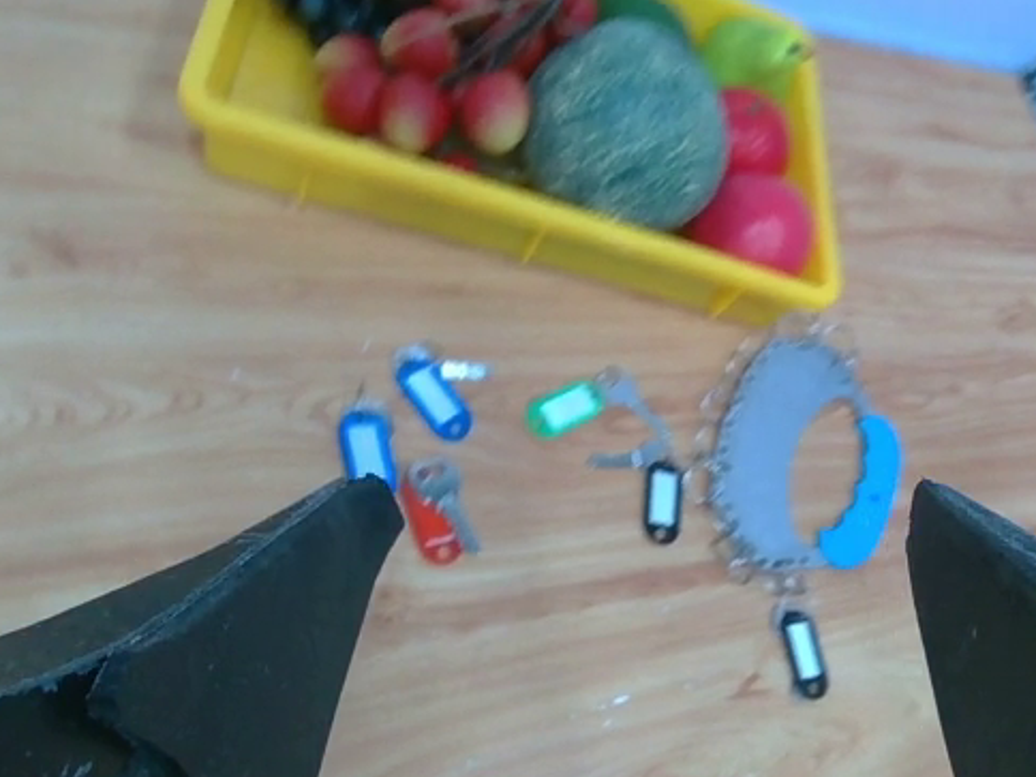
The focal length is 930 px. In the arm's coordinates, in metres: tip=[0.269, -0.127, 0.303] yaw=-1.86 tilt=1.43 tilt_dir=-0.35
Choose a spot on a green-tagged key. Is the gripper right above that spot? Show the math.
Green-tagged key: at (559, 412)
Spot straight below the gripper: (333, 756)
Error right in the image ~ 0.087 m
Error up in the image ~ 0.184 m
Image right, in the arm's axes = (cos(yaw), sin(yaw)) = (cos(-1.86), sin(-1.86)) = (-0.285, -0.958)
Image up, in the arm's axes = (-sin(yaw), cos(yaw)) = (0.958, -0.285)
Move = error right * image right + error up * image up = 0.087 * (-0.285, -0.958) + 0.184 * (0.958, -0.285) = (0.151, -0.136) m
Goal = tip + move = (0.269, -0.127) + (0.151, -0.136) = (0.420, -0.263) m
Length of the move = sqrt(0.151**2 + (-0.136)**2) = 0.203 m
Lined up (within 0.02 m)? 0.203 >= 0.02, so no
